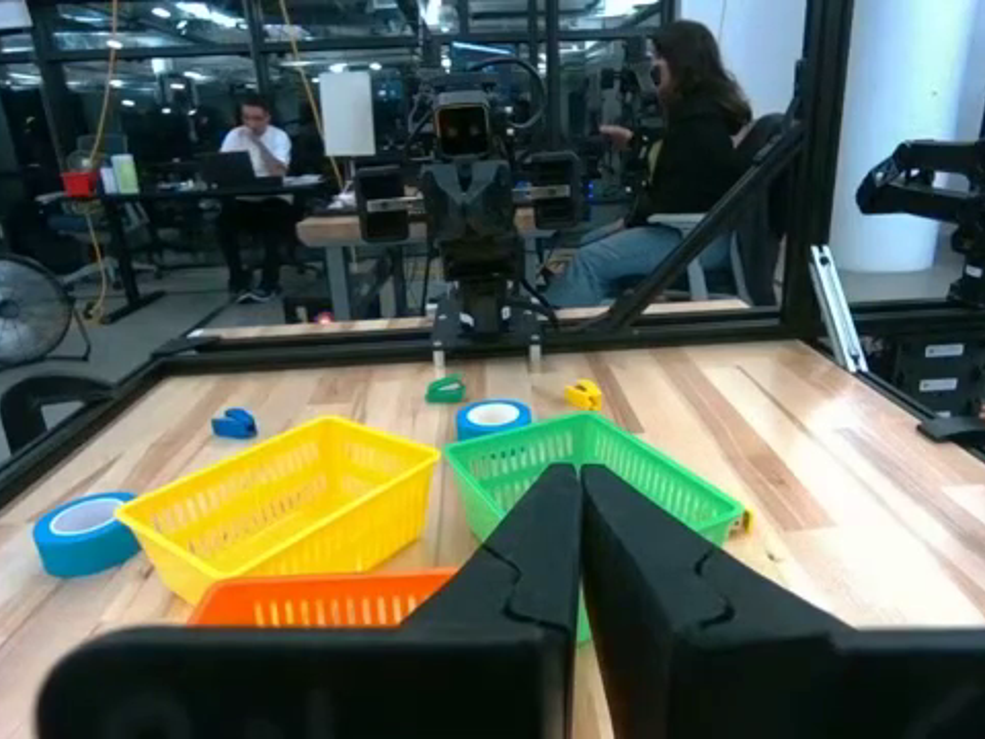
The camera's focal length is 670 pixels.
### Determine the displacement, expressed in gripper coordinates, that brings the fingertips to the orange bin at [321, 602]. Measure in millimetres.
left: 99 mm, down: 141 mm, forward: 147 mm

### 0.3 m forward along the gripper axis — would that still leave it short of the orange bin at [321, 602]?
no

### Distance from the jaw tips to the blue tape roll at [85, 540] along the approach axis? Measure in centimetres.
24.3 cm

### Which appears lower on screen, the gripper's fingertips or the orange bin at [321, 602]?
the orange bin at [321, 602]

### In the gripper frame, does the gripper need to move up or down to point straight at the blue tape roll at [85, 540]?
down

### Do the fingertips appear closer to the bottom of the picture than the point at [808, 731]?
no

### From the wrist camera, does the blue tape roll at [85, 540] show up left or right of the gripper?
left

